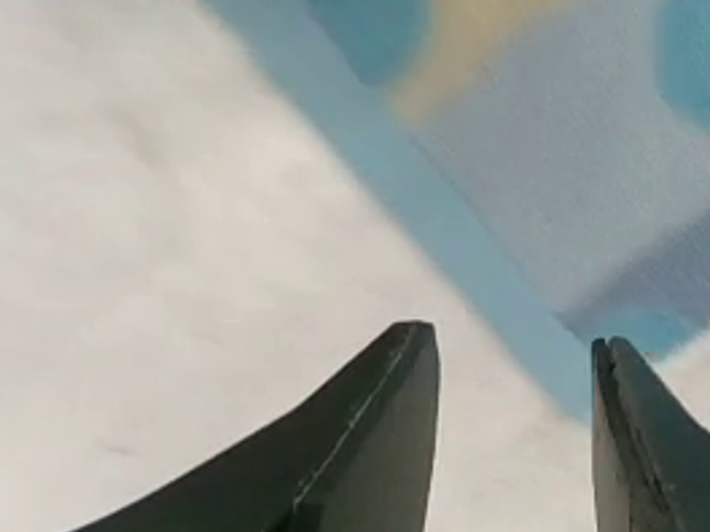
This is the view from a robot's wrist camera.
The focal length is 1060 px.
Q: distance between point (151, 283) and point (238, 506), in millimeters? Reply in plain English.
Between point (151, 283) and point (238, 506), the distance is 157 millimeters.

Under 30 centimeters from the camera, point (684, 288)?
Yes

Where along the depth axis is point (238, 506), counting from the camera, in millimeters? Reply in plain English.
In this image, the depth of point (238, 506) is roughly 88 millimeters.

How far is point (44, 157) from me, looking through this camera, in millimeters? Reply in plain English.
The range from the camera to point (44, 157) is 224 millimeters.

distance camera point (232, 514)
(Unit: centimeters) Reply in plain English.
Along the camera's viewing axis, point (232, 514) is 8.6 centimeters out.

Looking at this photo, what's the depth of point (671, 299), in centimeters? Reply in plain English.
From the viewpoint of this photo, point (671, 299) is 24.7 centimeters away.

